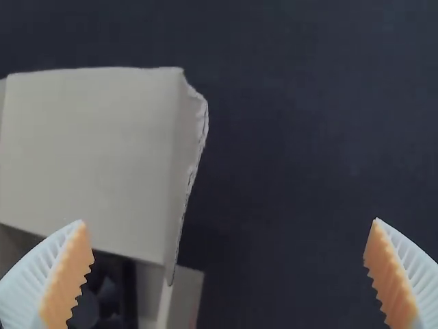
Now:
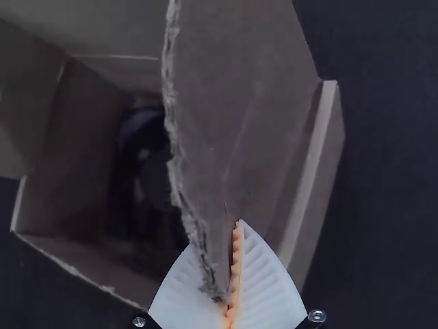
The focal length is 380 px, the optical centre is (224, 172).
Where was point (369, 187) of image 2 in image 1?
[226, 316]
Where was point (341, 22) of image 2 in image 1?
[206, 174]
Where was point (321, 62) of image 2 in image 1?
[188, 215]
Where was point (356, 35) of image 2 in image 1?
[218, 186]
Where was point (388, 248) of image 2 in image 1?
out of view
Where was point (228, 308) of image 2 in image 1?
out of view
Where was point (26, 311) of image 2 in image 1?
out of view
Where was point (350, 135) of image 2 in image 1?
[210, 277]
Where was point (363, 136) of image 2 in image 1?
[220, 278]
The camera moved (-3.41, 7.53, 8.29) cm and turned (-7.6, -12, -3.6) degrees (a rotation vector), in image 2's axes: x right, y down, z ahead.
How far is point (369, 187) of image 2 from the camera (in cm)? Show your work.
Match in image 1: (226, 316)
Lens distortion: too large to triangulate
Depth ≈ 23.1 cm
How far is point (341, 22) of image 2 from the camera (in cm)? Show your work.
Match in image 1: (206, 174)
Lens distortion: too large to triangulate
Depth ≈ 26.5 cm
